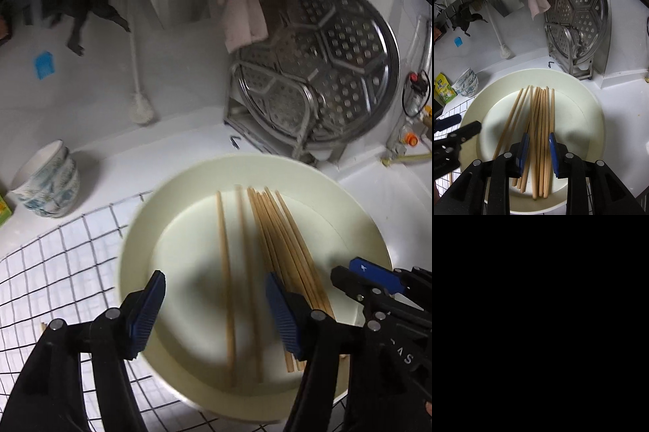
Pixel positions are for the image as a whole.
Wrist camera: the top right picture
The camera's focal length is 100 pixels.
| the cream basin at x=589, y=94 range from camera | 16.9 cm |
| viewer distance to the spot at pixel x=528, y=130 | 20.4 cm |
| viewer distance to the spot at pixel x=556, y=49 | 31.7 cm |
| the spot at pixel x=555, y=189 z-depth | 12.8 cm |
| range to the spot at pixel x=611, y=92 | 25.3 cm |
